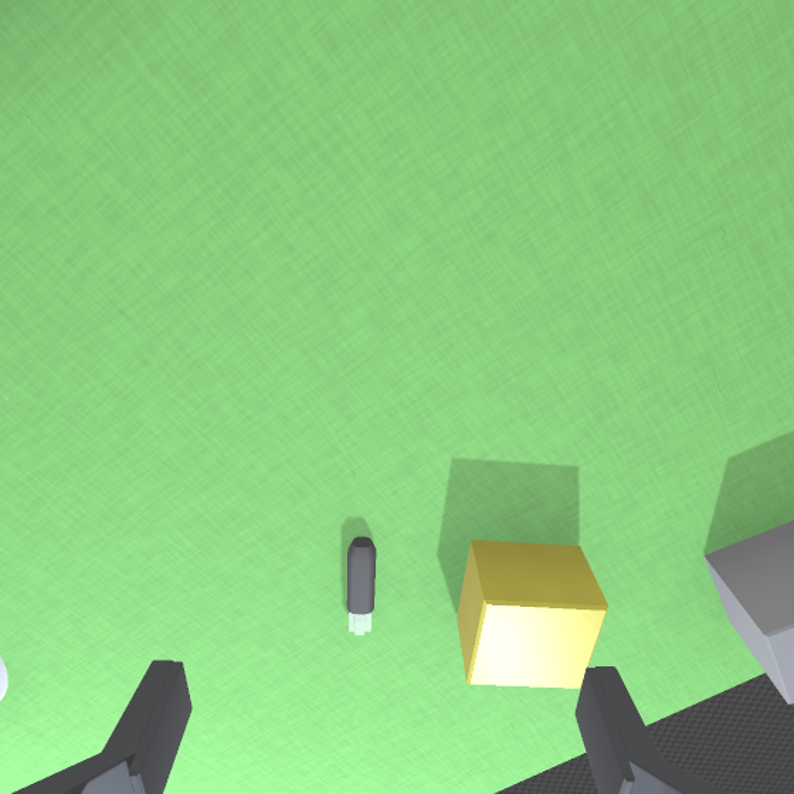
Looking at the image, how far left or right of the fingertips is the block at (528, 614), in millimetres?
61mm to the right

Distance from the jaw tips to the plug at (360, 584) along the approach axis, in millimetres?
118mm

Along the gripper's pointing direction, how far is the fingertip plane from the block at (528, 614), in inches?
3.5in

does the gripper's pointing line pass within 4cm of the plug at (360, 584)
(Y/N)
N

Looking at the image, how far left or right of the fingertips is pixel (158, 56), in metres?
0.078m to the left

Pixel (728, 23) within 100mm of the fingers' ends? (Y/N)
N

